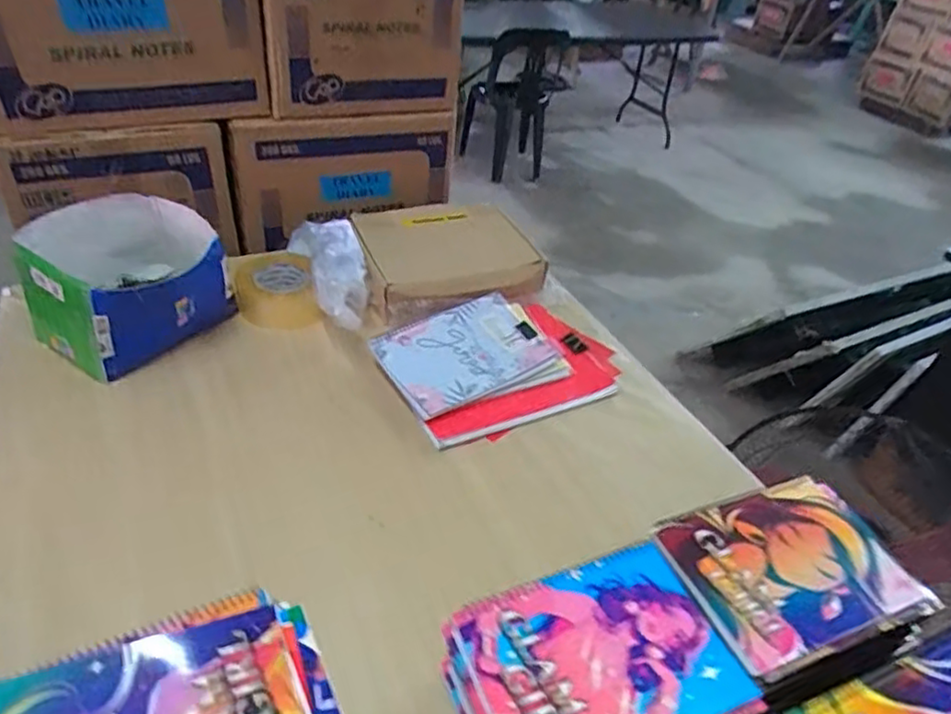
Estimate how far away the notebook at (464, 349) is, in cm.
90.6
